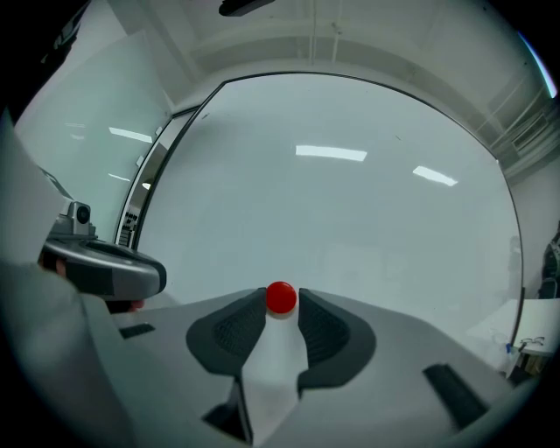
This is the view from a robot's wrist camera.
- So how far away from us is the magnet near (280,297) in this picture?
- 10.7 centimeters.
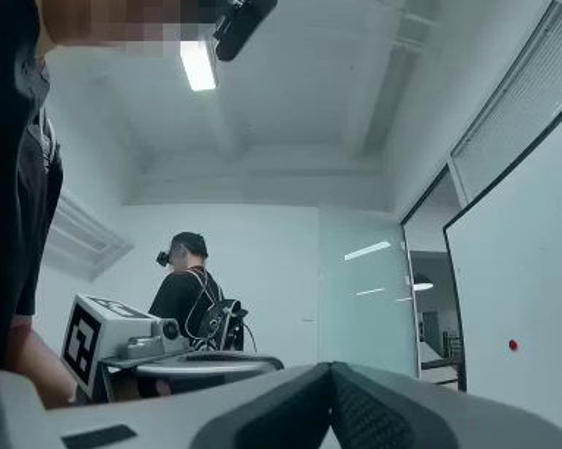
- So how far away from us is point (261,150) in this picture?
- 278.7 centimeters.
